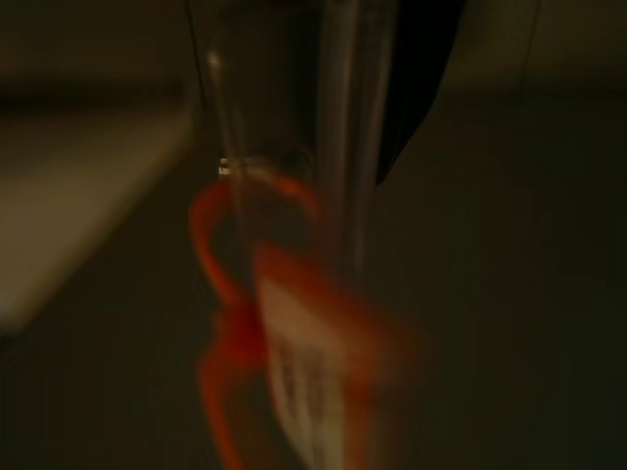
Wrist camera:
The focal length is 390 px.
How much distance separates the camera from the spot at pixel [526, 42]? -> about 687 mm
